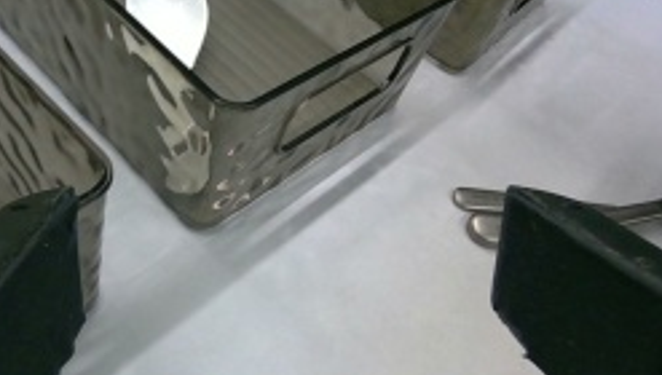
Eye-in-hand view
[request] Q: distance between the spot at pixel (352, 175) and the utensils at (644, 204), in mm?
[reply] roughly 153 mm
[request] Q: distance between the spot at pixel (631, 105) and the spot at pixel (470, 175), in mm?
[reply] roughly 154 mm
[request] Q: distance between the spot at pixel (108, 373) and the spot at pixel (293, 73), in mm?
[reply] roughly 187 mm
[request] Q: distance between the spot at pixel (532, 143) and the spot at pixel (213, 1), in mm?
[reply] roughly 200 mm
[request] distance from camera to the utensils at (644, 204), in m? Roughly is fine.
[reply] 0.32 m or so.
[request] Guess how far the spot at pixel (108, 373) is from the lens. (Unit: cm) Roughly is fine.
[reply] Its depth is about 19 cm.
